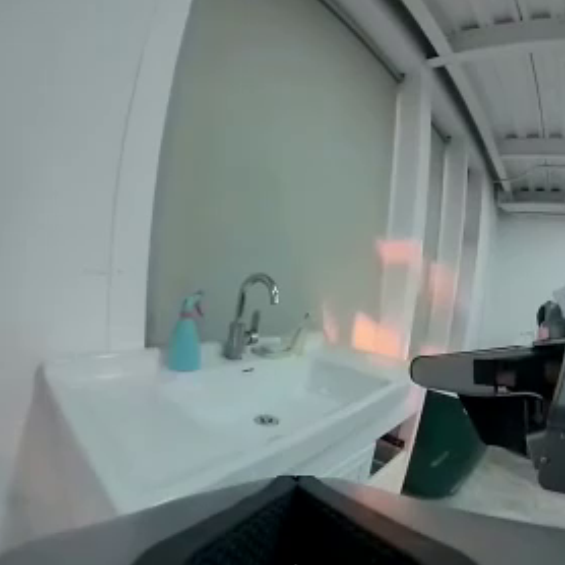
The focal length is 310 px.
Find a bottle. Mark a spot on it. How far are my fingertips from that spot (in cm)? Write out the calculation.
Where the fingertips would meet: at (313, 461), depth ≈ 11.0 cm
Bottle: at (183, 348), depth ≈ 72.9 cm
Forward = object depth - fingertip depth = 72.9 - 11.0 = 61.9 cm
Right of the fingertips ≈ -27.5 cm
Down from the fingertips ≈ 1.7 cm
Distance = √(forward² + right² + down²) = √(61.9² + (-27.5)² + 1.7²) = 67.8 cm
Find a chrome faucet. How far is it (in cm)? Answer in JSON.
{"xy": [238, 338], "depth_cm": 89.3}
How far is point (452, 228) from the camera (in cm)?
264.6
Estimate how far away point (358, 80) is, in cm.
151.6
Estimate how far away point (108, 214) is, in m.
0.63
